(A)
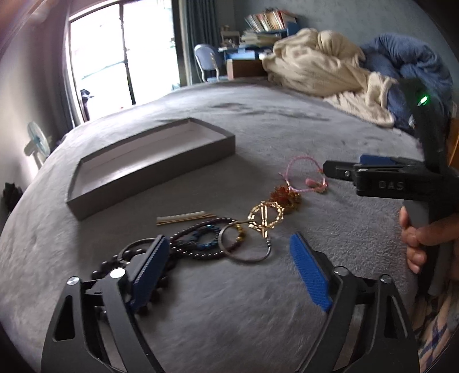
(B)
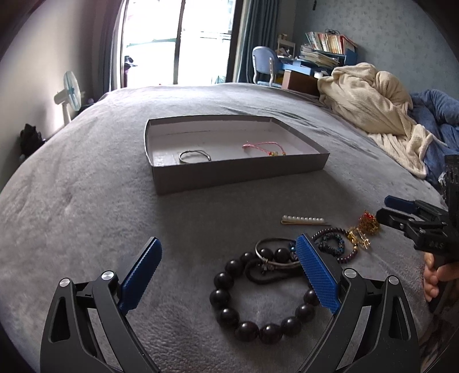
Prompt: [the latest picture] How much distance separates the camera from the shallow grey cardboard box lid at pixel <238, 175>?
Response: 0.215 m.

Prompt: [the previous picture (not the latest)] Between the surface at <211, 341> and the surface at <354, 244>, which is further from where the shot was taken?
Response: The surface at <354, 244>.

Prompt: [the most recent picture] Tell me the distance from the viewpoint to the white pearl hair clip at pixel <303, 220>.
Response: 0.182 m.

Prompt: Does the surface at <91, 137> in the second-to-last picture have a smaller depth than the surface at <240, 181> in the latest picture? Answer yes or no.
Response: No.

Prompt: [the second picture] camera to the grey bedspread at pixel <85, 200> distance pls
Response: 0.158 m.

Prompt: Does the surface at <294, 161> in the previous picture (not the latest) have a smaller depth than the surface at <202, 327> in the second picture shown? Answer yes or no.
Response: No.

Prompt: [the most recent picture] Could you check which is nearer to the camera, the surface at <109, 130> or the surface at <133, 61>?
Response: The surface at <109, 130>.

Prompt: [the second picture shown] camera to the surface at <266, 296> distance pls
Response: 0.111 m.

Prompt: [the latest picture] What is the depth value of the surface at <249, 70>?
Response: 1.963 m.

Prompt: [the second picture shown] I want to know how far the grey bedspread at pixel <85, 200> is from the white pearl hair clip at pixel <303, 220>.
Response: 0.254 m.

